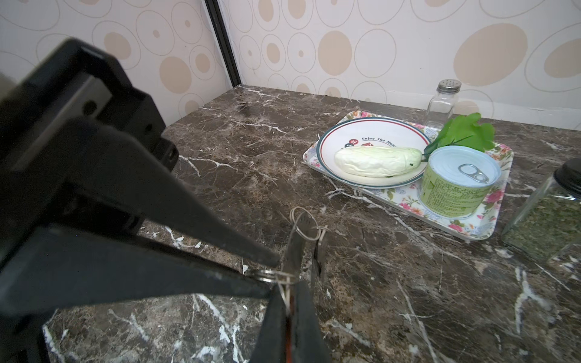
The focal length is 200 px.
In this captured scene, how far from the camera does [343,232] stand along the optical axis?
295 millimetres

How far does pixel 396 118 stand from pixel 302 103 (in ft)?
0.852

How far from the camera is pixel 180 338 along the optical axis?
0.776 feet

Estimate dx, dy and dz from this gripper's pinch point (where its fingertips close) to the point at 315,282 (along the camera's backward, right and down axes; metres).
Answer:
(-0.160, 0.032, 0.068)

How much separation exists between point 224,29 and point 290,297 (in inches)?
34.77

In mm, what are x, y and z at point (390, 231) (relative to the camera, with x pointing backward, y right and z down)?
(-285, 142, 67)

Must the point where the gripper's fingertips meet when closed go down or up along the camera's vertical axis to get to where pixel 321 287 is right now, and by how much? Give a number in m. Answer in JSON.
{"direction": "down", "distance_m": 0.072}

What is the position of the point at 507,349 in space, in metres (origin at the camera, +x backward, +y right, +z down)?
(-0.188, 0.202, 0.146)

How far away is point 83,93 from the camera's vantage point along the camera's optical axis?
71 mm

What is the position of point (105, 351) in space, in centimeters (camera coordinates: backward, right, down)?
(-24.0, -21.8, 18.9)

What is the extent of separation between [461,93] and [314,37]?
15.43 inches

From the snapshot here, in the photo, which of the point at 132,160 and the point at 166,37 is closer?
the point at 132,160

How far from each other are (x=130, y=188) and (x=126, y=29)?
72.7 cm

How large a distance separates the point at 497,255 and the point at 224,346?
33.3cm

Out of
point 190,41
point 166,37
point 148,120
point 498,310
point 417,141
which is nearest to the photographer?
point 148,120

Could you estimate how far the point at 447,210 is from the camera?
0.898 ft

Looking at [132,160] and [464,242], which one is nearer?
[132,160]

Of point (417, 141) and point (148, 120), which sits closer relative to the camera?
point (148, 120)

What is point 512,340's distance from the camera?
0.627 ft

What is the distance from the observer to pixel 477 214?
27.9 cm

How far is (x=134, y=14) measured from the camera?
552 mm

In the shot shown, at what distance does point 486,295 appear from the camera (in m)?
0.217

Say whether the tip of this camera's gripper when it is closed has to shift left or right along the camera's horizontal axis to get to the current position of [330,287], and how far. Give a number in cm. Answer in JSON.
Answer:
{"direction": "right", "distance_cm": 4.9}

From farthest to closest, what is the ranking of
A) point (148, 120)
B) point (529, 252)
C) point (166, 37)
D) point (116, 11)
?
point (166, 37)
point (116, 11)
point (529, 252)
point (148, 120)

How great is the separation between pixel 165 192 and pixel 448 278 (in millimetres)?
298

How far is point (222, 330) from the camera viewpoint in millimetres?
235

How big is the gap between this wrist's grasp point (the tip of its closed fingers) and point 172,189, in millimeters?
68
